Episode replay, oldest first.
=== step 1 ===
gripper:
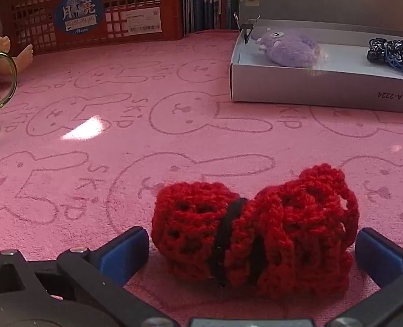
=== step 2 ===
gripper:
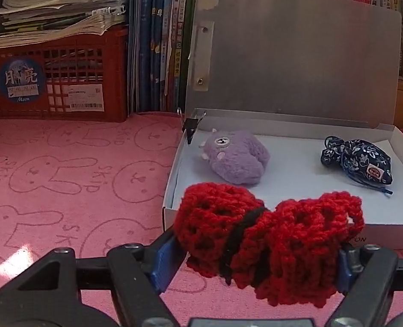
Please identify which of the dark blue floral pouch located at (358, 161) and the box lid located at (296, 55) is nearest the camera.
the dark blue floral pouch

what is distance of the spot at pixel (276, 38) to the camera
41.7cm

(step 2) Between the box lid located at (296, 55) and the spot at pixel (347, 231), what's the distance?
37.2cm

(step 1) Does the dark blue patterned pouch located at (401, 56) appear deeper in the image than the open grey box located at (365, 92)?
yes

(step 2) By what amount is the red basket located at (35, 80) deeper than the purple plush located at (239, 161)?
13.2cm

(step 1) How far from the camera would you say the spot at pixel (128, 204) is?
18.7cm

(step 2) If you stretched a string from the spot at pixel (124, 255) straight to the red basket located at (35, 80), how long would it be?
45.5cm

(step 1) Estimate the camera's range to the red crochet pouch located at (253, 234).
11.2cm

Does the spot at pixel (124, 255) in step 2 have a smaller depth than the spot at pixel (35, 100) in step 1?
yes

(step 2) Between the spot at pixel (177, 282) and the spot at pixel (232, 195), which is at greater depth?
the spot at pixel (177, 282)

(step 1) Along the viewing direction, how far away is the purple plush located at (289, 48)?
32.0cm

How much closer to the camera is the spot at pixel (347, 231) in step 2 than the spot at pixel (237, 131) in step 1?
13.8cm

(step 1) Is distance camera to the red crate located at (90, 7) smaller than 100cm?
yes

